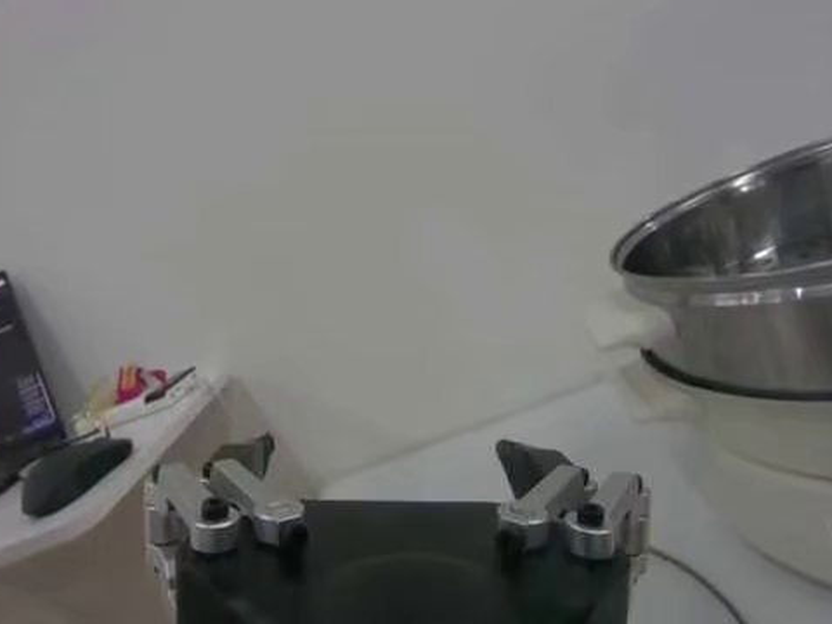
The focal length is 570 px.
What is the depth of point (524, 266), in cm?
70.3
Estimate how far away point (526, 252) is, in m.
0.70
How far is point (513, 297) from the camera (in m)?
0.71
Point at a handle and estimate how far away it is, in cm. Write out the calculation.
Position in the image: (626, 323)
Edges: (593, 337), (654, 306)
Span in the image = sqrt((654 - 593)^2 + (337 - 306)^2) = 68 px
Actual span ≈ 4.3 cm
Distance from the camera = focal length * actual span / span in the image = 570 * 4.3 / 68 = 36.0 cm
